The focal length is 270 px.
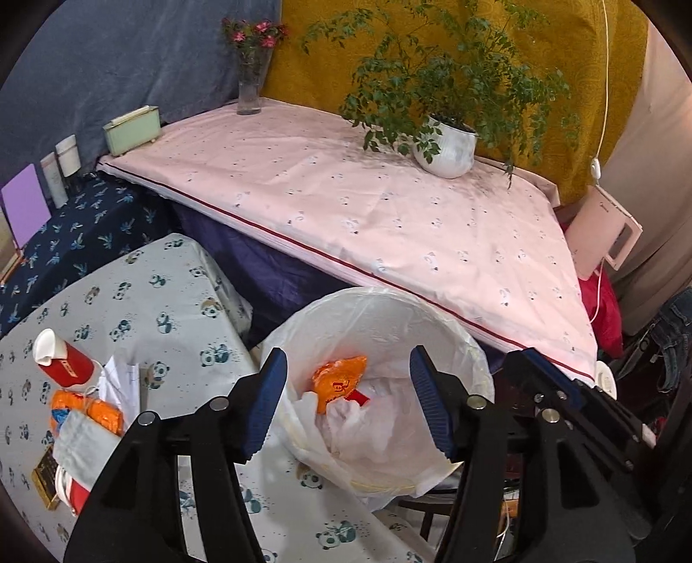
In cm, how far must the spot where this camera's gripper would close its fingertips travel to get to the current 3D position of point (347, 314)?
22.7

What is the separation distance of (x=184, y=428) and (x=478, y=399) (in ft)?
0.327

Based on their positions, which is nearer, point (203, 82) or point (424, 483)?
point (424, 483)

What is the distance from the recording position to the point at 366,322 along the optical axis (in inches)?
14.91

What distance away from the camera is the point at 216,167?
1.593ft

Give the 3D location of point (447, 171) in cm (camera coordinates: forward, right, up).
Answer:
(57.3, 24.4, 26.6)

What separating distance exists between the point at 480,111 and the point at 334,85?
65.2 cm

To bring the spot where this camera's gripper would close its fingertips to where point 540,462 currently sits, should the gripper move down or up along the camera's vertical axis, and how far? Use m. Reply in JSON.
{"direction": "down", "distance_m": 0.018}

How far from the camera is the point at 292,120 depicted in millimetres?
783

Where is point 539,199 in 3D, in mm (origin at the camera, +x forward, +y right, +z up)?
(638, 594, 253)

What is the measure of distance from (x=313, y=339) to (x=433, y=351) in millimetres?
170

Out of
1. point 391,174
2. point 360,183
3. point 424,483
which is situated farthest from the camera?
point 391,174

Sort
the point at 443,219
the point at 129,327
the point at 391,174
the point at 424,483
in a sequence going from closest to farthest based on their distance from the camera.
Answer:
the point at 424,483 < the point at 129,327 < the point at 443,219 < the point at 391,174

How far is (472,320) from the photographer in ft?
1.042

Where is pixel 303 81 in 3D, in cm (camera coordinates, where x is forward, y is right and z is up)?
(82.7, -17.2, 78.8)

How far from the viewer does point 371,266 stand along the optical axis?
1.138ft

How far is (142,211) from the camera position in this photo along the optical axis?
0.563 m

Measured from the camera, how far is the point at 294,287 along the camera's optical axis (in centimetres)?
72.0

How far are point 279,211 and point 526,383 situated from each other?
0.371 m

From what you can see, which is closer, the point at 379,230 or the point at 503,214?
the point at 379,230

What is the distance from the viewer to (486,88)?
40.2cm

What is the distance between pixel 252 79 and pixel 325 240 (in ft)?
2.856

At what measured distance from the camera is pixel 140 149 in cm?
55.1

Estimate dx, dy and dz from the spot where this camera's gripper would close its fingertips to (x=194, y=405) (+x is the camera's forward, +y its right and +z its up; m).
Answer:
(0.091, -0.158, -0.094)

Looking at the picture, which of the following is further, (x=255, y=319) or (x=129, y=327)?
(x=255, y=319)

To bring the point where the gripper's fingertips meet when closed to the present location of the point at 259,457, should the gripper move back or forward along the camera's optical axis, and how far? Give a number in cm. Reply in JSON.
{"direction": "forward", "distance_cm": 7.0}

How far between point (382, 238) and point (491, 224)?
271 mm
